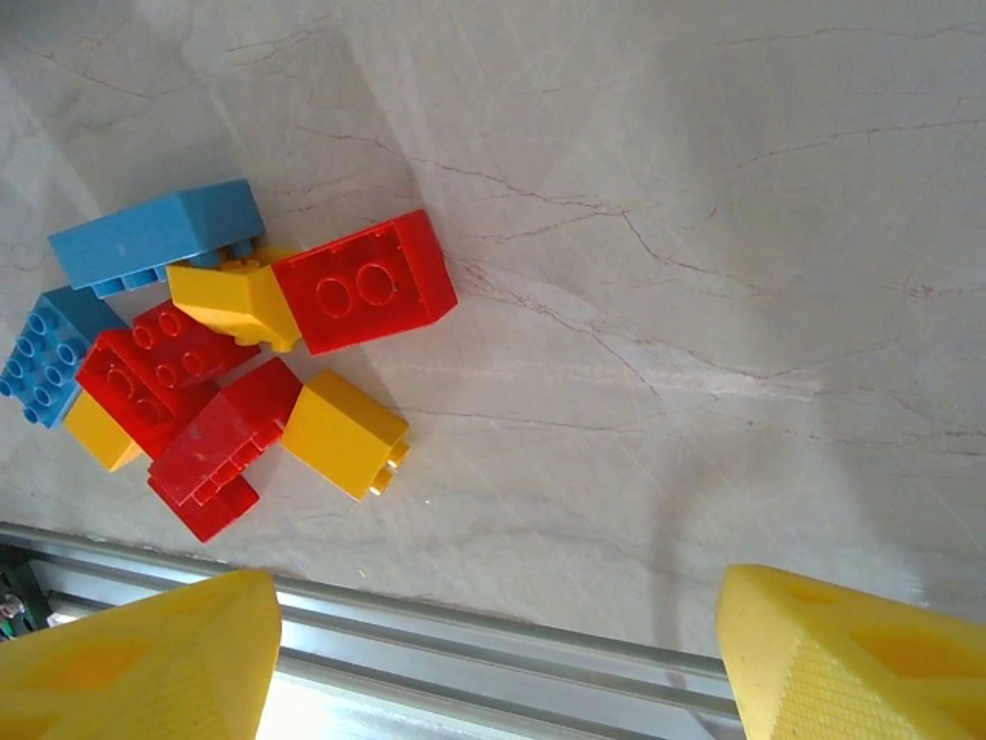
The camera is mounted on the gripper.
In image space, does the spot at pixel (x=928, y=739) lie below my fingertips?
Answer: Yep.
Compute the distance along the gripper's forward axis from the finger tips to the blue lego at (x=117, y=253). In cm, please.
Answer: About 12.4 cm, forward only.
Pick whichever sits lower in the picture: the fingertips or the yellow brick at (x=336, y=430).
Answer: The fingertips are lower in the picture.
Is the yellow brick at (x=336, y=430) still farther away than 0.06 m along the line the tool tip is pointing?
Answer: Yep
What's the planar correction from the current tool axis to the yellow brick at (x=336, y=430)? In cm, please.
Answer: Go 5.5 cm left and 4.1 cm down.
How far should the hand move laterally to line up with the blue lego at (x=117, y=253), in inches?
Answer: About 4.8 in left.
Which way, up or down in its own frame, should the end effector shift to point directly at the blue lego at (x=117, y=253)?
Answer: Shift up.
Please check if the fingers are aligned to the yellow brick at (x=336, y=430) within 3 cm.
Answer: Nope
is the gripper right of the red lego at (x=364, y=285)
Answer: Yep
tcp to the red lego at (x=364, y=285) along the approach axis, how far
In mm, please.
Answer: About 106 mm.
